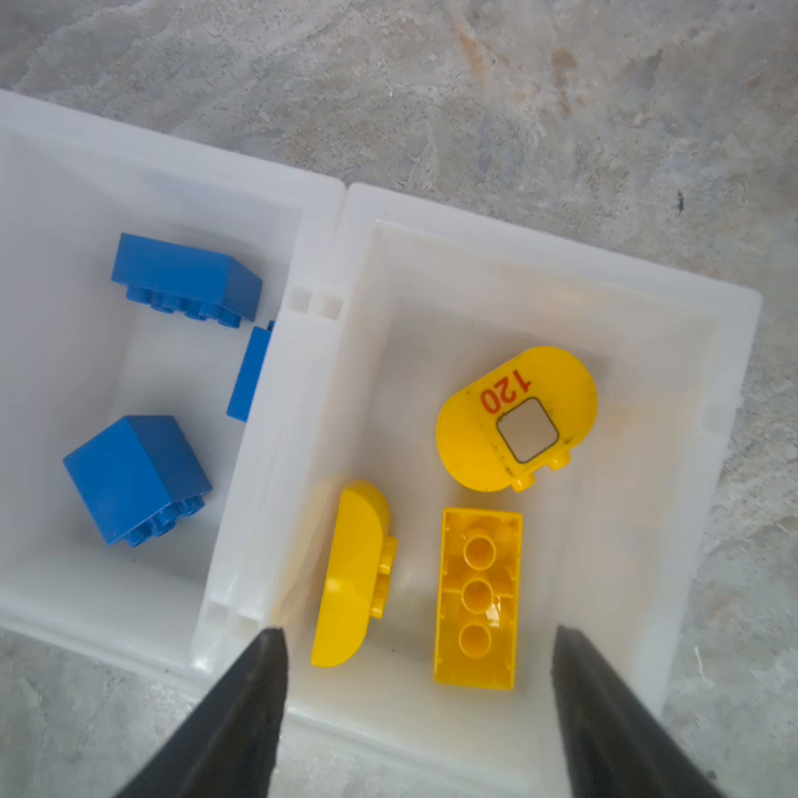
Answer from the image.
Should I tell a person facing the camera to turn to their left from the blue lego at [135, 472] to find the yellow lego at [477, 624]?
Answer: yes
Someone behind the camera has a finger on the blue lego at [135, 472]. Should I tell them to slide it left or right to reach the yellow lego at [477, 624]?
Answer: right
